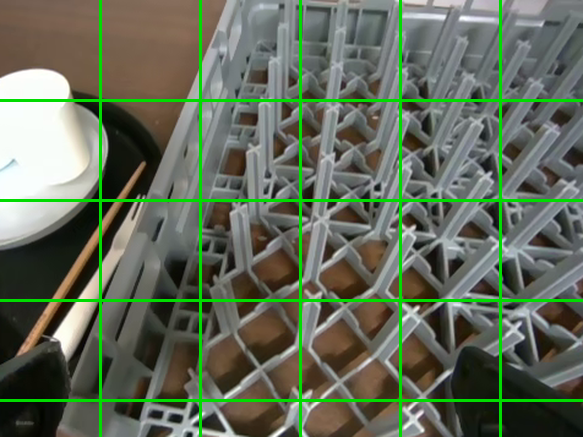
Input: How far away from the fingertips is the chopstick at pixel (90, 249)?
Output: Distance is 28.4 centimetres.
